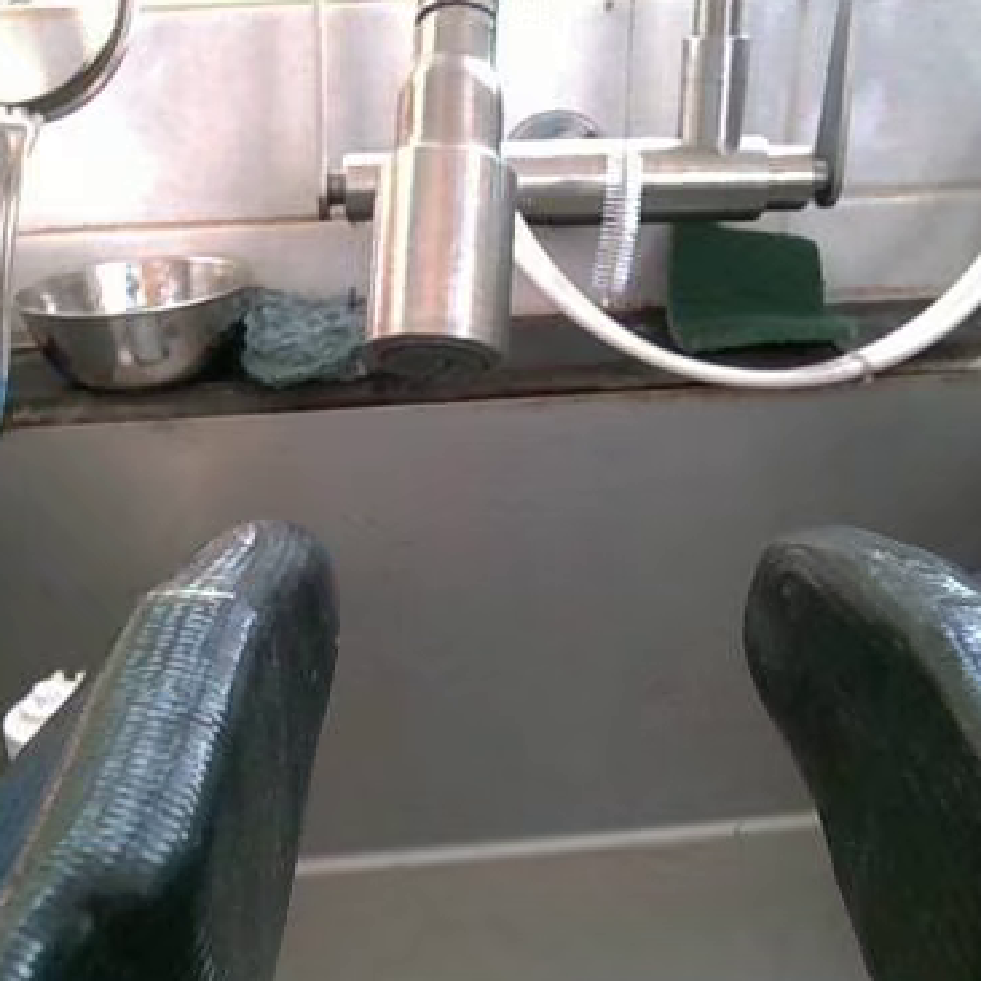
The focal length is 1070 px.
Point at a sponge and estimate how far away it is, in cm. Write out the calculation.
Pixel: (746, 285)
Edges: (671, 289), (824, 289)
Apparent span = 824 - 671 = 153 px
True span ≈ 6.2 cm
Distance from the camera = focal length × true span / apparent span = 1070 × 6.2 / 153 = 43.4 cm
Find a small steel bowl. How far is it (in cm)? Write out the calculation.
Pixel: (121, 325)
Edges: (33, 334), (238, 317)
Apparent span = √((238 - 33)² + (334 - 317)²) = 206 px
True span ≈ 7.2 cm
Distance from the camera = focal length × true span / apparent span = 1070 × 7.2 / 206 = 37.4 cm
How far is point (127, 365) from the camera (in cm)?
38.0
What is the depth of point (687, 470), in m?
0.416
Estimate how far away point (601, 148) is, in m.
0.375
